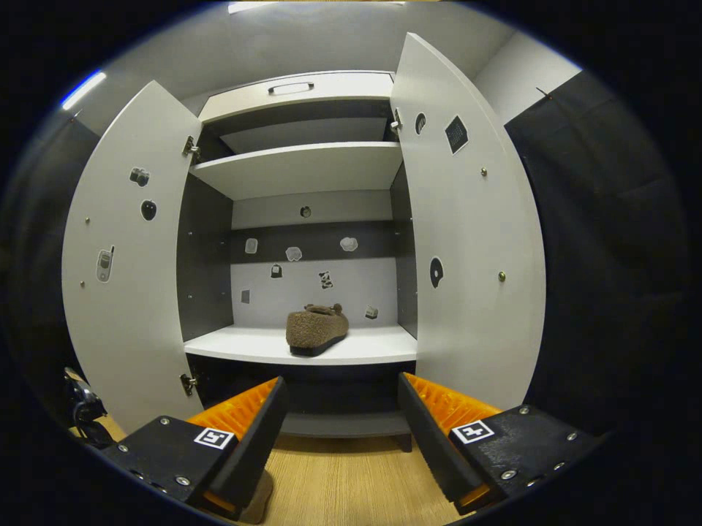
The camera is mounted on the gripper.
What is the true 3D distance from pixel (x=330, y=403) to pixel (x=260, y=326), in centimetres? The distance from pixel (x=330, y=403) to pixel (x=260, y=326) is 34.2 cm.
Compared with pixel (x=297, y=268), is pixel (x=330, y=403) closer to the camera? yes
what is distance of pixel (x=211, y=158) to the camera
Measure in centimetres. Seen from the camera, pixel (x=211, y=158) lies at a depth of 50.3 cm.
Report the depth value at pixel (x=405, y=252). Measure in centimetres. In this image, the depth of pixel (x=405, y=252) is roughly 55.1 cm.
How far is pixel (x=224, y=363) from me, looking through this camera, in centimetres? In this image, the depth of pixel (x=224, y=363) is roughly 54.8 cm.
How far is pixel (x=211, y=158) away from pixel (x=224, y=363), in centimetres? From pixel (x=211, y=158) to pixel (x=224, y=363) it is 67.0 cm.
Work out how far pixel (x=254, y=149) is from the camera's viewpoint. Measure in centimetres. Pixel (x=254, y=149) sits 64.2 cm from the camera.
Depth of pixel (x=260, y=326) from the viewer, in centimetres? The estimated depth of pixel (x=260, y=326) from the camera is 66.4 cm.
